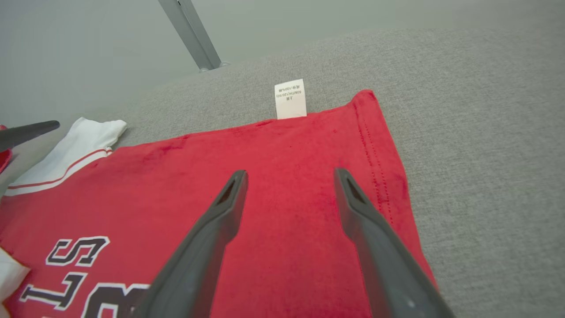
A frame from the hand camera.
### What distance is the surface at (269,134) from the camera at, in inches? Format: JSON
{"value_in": 7.5}

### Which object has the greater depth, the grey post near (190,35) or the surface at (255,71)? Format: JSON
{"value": "grey post near (190,35)"}

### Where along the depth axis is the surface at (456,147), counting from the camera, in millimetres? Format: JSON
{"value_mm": 148}

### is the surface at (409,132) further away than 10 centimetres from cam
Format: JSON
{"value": true}

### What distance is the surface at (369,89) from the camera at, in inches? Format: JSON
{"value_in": 7.2}

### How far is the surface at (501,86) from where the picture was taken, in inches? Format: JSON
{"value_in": 6.7}

